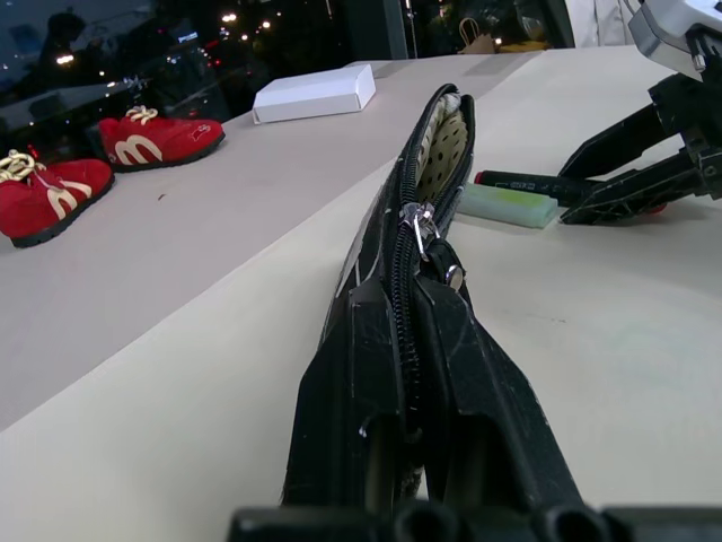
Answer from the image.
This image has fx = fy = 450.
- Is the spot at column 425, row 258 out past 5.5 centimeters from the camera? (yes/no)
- yes
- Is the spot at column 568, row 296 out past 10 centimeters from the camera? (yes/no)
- yes
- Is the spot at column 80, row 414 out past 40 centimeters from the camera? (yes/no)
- no
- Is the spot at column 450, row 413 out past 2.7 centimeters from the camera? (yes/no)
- yes
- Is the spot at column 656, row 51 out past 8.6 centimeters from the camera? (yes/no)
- yes
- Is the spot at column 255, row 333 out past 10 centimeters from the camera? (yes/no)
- yes
